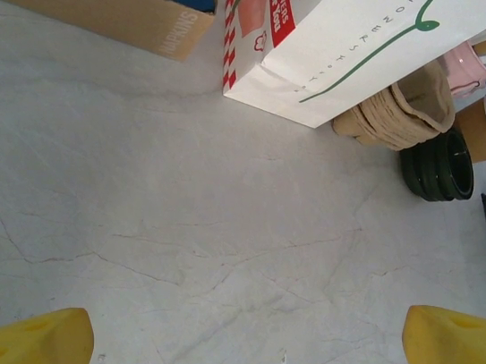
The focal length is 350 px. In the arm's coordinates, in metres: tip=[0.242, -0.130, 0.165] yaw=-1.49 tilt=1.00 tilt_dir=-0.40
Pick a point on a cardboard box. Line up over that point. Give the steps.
Cardboard box: pixel (315, 44)
Where the gripper would land: (97, 331)
Error right in the image ≈ 0.094 m
Error up in the image ≈ 0.188 m
Image right, in the arm's axes = (cos(yaw), sin(yaw)) = (cos(-1.49), sin(-1.49)) = (0.081, -0.997)
Image up, in the arm's axes = (-sin(yaw), cos(yaw)) = (0.997, 0.081)
Move = error right * image right + error up * image up = 0.094 * (0.081, -0.997) + 0.188 * (0.997, 0.081) = (0.195, -0.078) m
New position = tip + move = (0.242, -0.130) + (0.195, -0.078) = (0.437, -0.208) m
Distance to move = sqrt(0.195^2 + (-0.078)^2) = 0.210 m
Already lined up (within 0.02 m)? 0.210 >= 0.02, so no
